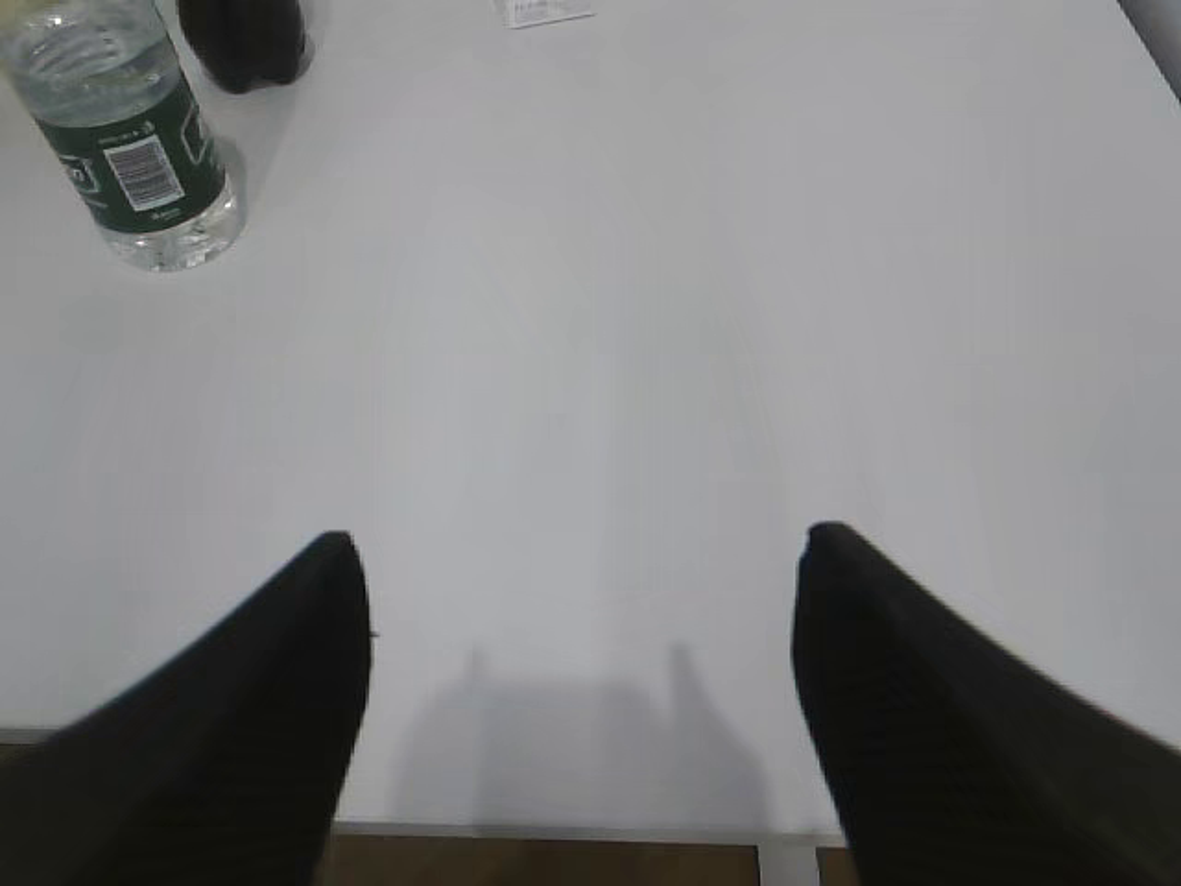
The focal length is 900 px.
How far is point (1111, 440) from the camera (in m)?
0.323
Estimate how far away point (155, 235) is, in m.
0.362
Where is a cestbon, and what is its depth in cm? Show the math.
Location: (131, 135)
Opposite edges: (58, 158), (193, 90)
Size in the image = √((193 − 58)² + (158 − 90)²) = 151 px
True size ≈ 5.4 cm
Distance = focal length × true size / size in the image = 900 × 5.4 / 151 = 32.2 cm
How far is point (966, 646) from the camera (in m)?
0.088
